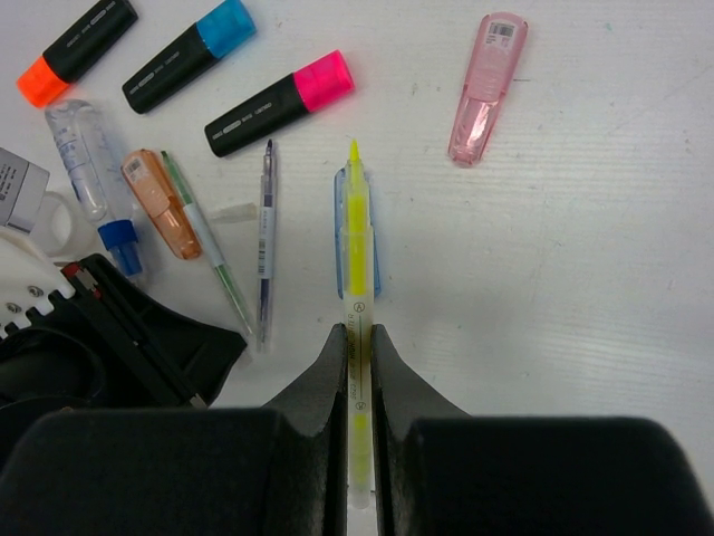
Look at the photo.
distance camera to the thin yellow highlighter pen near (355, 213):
5.0 inches
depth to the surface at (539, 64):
10.0 inches
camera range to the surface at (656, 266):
9.8 inches
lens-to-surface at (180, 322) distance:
10.1 inches
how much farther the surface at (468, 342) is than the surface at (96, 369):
3.1 inches
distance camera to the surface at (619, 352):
10.1 inches
